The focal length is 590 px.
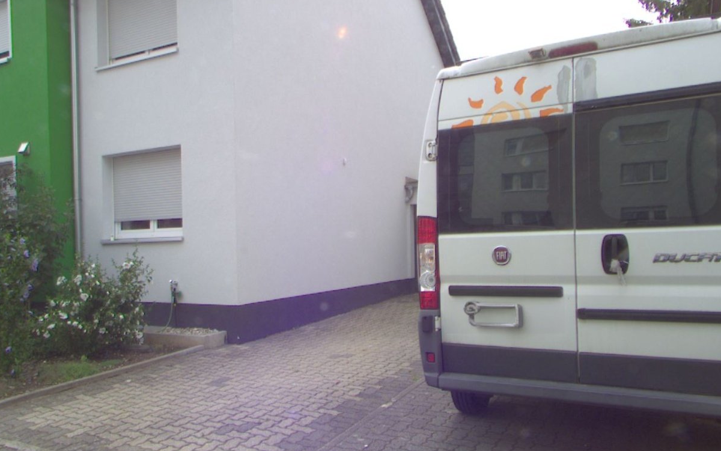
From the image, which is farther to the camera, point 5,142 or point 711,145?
point 5,142

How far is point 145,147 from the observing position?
28.3ft

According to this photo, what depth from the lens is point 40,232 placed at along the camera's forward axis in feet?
25.9

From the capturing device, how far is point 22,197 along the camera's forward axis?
304 inches

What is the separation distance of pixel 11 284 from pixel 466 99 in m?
5.01

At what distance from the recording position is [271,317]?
338 inches

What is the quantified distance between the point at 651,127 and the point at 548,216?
2.33 feet

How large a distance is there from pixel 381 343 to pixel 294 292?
1946 millimetres

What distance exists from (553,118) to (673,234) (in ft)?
3.03

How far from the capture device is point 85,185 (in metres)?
9.20

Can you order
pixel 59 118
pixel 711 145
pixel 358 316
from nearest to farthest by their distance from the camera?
pixel 711 145 < pixel 59 118 < pixel 358 316

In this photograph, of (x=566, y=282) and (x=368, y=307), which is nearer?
(x=566, y=282)

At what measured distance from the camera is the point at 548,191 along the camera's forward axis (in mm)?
3683

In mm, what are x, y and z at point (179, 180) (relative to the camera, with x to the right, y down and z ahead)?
(-2710, -641, 8622)

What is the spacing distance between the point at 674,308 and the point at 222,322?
5.85 m

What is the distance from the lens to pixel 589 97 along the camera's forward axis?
364 cm

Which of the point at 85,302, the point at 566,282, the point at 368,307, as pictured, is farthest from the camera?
the point at 368,307

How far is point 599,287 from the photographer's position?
3.60 meters

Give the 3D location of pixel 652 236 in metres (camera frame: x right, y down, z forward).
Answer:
(1.61, 0.07, 3.47)

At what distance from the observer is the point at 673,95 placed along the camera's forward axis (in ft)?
11.2

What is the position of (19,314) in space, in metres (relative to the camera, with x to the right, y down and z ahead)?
(-3.63, 0.90, 5.93)

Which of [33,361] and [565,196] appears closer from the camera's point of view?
[565,196]

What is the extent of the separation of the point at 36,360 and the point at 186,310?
6.80 ft
